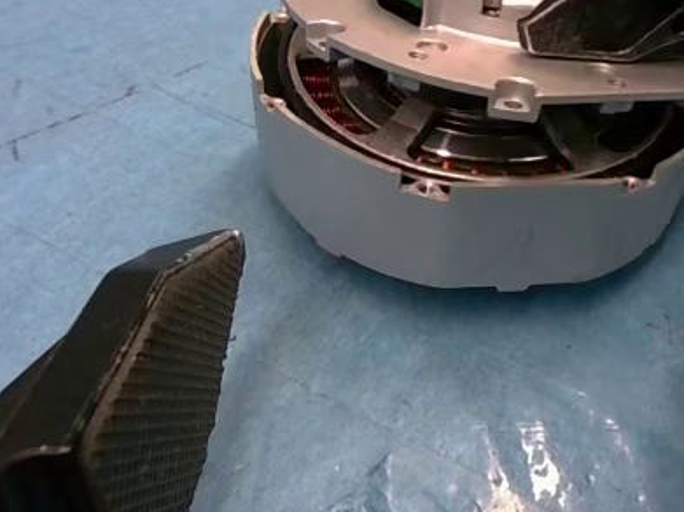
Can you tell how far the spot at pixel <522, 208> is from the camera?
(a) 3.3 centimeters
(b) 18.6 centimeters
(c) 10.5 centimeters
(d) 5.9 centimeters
c

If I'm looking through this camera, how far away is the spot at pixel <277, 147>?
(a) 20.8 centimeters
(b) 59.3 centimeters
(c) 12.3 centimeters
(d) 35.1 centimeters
c

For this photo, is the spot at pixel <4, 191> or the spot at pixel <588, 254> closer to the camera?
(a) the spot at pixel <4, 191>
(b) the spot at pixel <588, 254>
b

